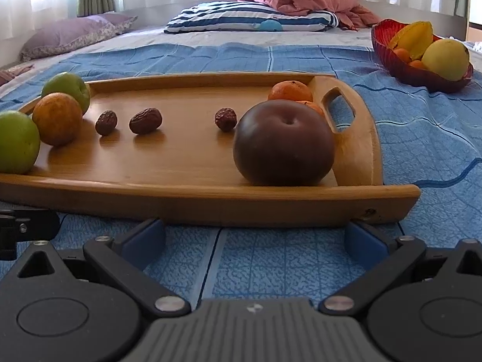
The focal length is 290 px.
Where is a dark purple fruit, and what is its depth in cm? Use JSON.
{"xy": [283, 144], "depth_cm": 15.9}
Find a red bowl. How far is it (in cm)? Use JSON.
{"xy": [383, 31], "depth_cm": 50.4}
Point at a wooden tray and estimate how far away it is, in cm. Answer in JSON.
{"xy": [178, 174], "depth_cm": 19.9}
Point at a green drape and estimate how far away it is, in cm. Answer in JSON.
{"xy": [96, 0], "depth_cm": 135.9}
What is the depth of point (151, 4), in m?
1.533
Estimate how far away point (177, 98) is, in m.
0.333
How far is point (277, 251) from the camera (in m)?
0.144
